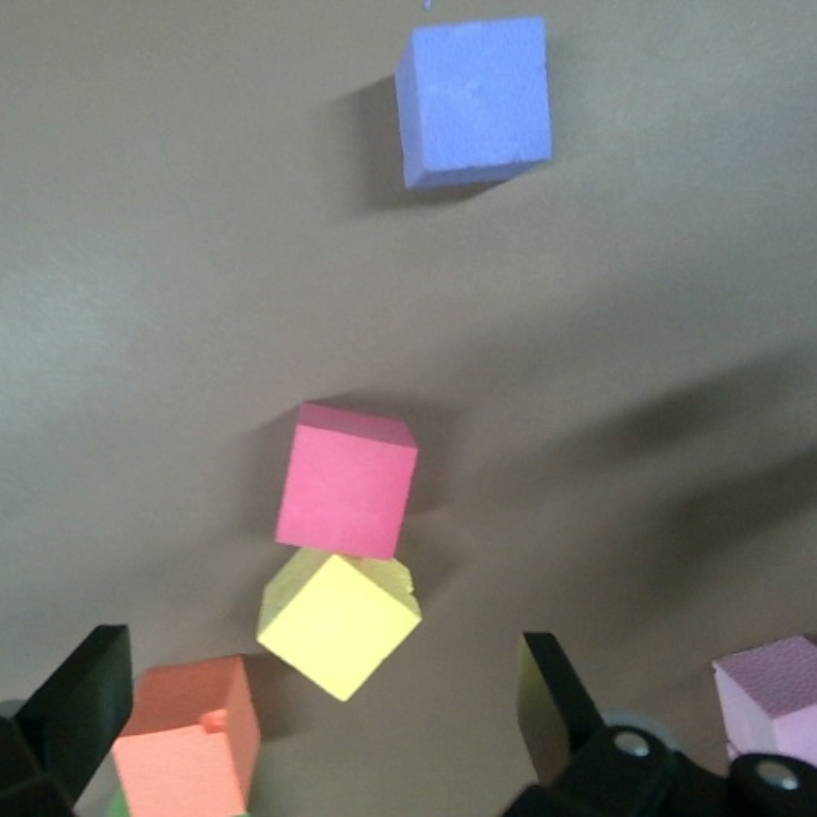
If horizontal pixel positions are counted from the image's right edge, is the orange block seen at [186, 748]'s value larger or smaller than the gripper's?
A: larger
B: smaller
A
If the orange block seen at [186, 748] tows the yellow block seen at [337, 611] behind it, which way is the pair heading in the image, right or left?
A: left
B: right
A
